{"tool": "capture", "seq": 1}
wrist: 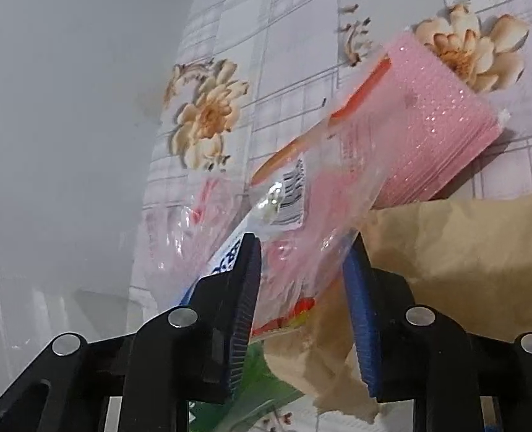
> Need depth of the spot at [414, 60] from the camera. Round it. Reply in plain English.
The camera is 20 centimetres from the spot at [414, 60].
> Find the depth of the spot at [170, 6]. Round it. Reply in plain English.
Somewhere near 54 centimetres.
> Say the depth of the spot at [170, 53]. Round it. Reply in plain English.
Its depth is about 54 centimetres.
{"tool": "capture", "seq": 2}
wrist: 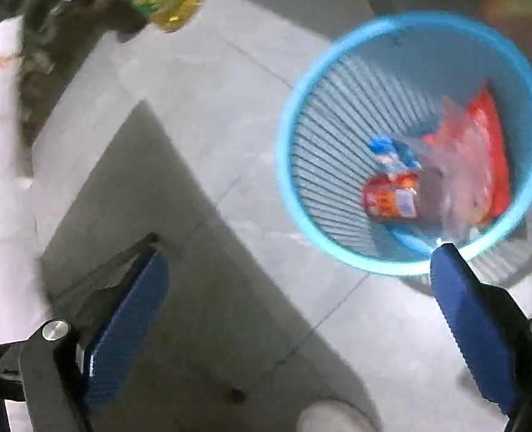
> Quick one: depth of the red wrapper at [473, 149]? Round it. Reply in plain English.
The camera is 35 centimetres from the red wrapper at [473, 149].
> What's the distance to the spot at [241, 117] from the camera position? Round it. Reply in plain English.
The camera is 72 centimetres from the spot at [241, 117].
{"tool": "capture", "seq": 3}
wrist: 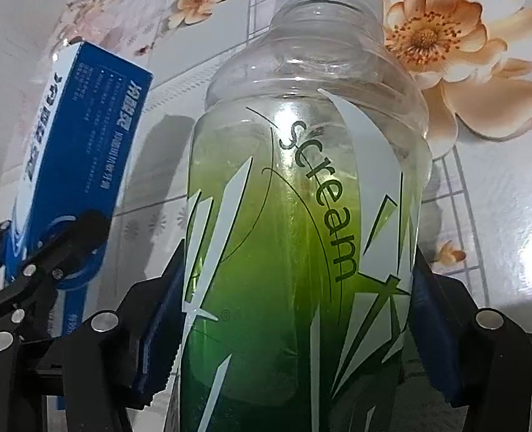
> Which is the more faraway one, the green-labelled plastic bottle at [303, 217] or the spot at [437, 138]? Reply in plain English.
The farther one is the spot at [437, 138].
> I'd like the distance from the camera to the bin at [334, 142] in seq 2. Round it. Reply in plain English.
It's about 42 centimetres away.
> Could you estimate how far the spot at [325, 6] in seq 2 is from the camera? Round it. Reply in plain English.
It's 67 centimetres away.
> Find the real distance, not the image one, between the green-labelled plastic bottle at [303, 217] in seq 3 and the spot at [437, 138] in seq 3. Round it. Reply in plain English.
About 8 centimetres, straight-line.
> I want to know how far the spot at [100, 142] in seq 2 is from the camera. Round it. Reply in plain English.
It's roughly 102 centimetres from the lens.
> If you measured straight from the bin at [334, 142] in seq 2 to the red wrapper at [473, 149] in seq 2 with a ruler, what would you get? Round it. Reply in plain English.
Around 16 centimetres, point to point.
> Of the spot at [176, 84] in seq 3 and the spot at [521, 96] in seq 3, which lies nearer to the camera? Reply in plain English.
That's the spot at [521, 96] in seq 3.
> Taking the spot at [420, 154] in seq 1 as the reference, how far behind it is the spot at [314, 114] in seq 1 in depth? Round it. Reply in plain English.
About 11 centimetres further away.
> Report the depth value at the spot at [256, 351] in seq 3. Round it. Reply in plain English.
Maybe 8 centimetres.
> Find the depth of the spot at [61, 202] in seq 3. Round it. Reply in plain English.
That's 16 centimetres.
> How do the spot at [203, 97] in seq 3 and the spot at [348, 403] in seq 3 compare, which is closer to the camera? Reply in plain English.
The spot at [348, 403] in seq 3 is nearer the lens.
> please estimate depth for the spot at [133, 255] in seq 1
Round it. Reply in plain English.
Somewhere near 46 centimetres.
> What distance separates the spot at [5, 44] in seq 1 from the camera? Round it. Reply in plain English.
Maybe 37 centimetres.
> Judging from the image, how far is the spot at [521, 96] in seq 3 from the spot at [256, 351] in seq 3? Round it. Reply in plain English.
13 centimetres or so.
